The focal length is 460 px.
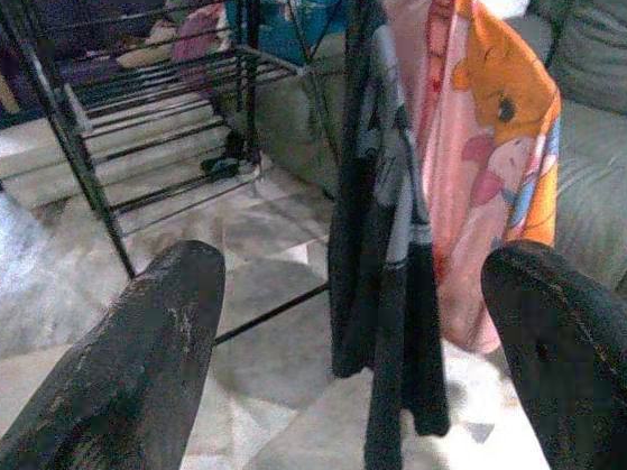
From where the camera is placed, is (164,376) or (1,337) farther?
(1,337)

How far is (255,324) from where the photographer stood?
1.022m

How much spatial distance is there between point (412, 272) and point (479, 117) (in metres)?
0.207

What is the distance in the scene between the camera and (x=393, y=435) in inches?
23.52

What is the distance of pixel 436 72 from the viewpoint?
57.2 cm

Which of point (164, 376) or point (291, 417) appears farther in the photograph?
point (291, 417)

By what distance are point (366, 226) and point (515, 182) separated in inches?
7.08

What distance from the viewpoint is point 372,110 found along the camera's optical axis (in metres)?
0.499

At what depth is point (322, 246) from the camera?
1210mm

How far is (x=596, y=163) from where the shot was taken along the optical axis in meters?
0.773

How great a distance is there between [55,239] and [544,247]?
1483 millimetres

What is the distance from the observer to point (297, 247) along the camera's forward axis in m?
1.216

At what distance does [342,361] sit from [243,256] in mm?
595

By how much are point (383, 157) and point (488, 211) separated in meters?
0.171

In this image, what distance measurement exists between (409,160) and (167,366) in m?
0.403

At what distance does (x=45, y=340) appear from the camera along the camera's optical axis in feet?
3.374

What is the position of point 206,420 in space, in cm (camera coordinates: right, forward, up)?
(-20.1, 85.0, -34.9)

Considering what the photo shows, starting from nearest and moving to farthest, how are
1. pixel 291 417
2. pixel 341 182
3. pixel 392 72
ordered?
pixel 392 72 → pixel 341 182 → pixel 291 417

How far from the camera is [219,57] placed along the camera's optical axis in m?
1.261

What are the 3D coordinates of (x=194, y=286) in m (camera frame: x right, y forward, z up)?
(-0.021, 0.082, -0.009)

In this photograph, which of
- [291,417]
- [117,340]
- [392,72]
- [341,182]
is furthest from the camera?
[291,417]

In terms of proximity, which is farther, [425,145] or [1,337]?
[1,337]

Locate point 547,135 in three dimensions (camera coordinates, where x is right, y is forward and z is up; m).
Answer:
(0.251, 0.472, 0.107)
